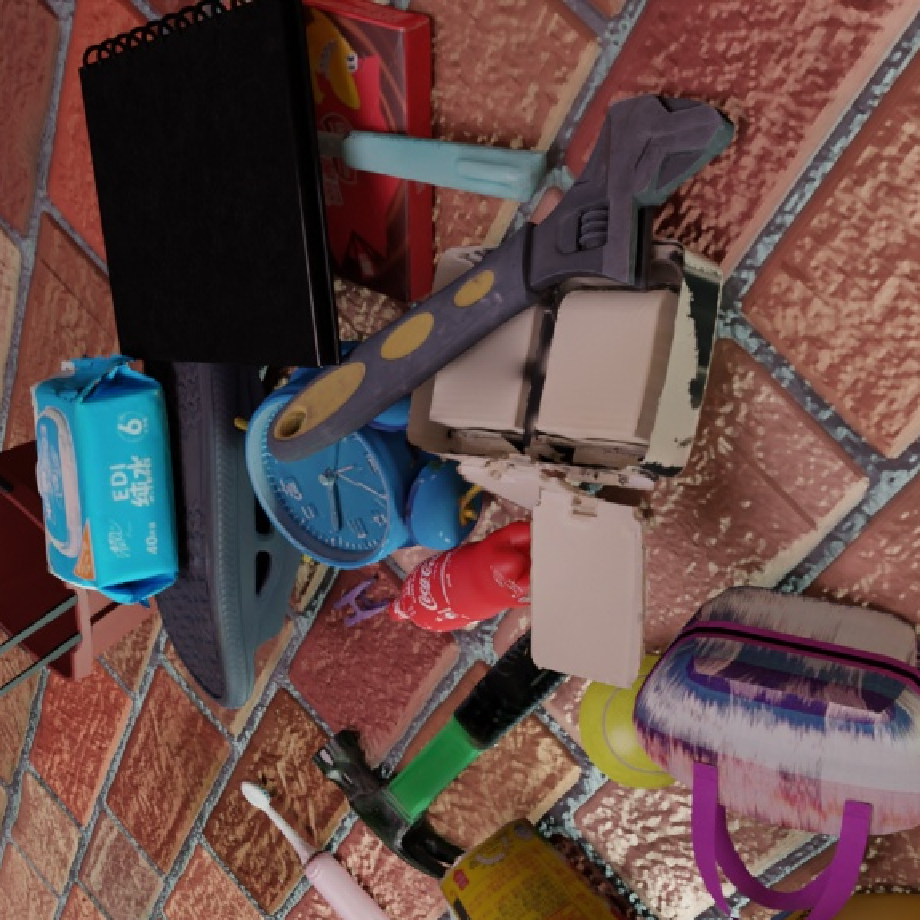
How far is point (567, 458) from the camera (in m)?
0.603
